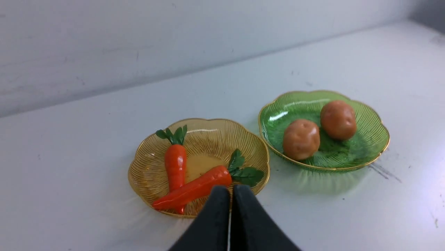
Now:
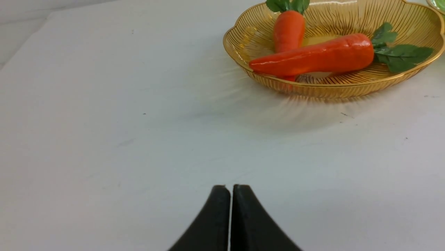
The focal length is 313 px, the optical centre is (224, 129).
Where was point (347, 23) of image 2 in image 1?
[214, 142]
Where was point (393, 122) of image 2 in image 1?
hidden
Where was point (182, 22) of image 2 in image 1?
[84, 142]
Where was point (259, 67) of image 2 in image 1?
[158, 206]
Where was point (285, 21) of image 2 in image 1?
[172, 156]
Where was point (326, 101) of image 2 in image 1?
hidden
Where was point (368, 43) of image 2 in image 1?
[227, 172]
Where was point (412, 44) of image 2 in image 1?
[254, 163]
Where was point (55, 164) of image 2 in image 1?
out of view
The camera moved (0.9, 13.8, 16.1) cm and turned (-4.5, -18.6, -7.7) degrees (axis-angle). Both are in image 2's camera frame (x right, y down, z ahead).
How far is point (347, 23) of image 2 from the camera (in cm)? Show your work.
In image 1: (214, 142)
Lens distortion: small
Without the rotation = (214, 142) rotated by (4.5, 18.6, 7.7) degrees = (318, 123)
Shift in y = 123 − 23 = 100 px
Pixels from centre = 123 − 129 = -6 px
Depth = (focal length × move down − pixels from centre × move ahead) ÷ shift = (313 × 13.8 − (-6) × 16.1) ÷ 100 = (4319.4 − (-96.6)) ÷ 100 = 4416 ÷ 100 = 44.2 cm
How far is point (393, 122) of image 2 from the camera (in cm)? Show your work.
In image 1: hidden, so can't triangulate
Estimated depth ≈ 31.0 cm
